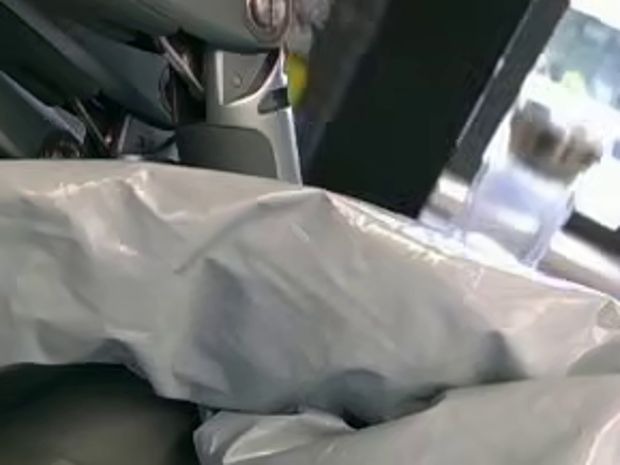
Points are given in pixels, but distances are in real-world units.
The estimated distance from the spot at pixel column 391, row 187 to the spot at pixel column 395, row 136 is 1.9 centimetres.
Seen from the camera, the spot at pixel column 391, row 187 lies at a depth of 33.9 centimetres.
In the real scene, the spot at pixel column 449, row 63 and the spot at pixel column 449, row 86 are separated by 0.8 centimetres, point to point.
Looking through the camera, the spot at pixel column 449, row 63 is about 32.0 centimetres away.
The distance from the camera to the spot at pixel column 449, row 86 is 32.2 centimetres.
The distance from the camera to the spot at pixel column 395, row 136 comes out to 33.2 centimetres.
